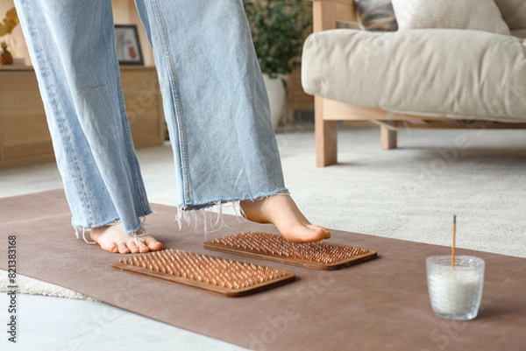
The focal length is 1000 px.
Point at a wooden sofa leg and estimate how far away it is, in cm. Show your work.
Position in the image: (324, 136)
Opposite edges: (318, 96), (328, 164)
Apparent size = √((328 - 318)² + (164 - 96)²) = 69 px
True size ≈ 21.4 cm
Distance = focal length × true size / apparent size = 1000 × 21.4 / 69 = 310.1 cm
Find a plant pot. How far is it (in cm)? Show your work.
Position in the image: (275, 97)
Opposite edges: (274, 78), (275, 129)
Apparent size = √((275 - 274)² + (129 - 78)²) = 51 px
True size ≈ 23.2 cm
Distance = focal length × true size / apparent size = 1000 × 23.2 / 51 = 454.9 cm
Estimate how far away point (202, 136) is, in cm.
210.0
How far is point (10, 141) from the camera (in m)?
3.32
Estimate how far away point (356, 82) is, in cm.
283.6
